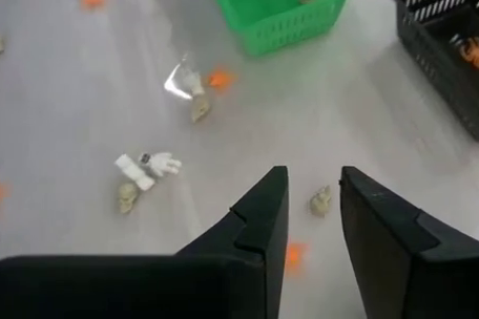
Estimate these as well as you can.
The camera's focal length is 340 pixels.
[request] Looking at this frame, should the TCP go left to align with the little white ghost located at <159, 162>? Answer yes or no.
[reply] Yes.
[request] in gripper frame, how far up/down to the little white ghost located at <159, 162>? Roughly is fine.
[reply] Down 0.07 meters.
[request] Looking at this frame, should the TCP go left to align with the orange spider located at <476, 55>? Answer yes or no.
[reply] No.
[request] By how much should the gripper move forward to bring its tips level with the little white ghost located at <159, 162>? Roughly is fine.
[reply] About 0.16 meters.
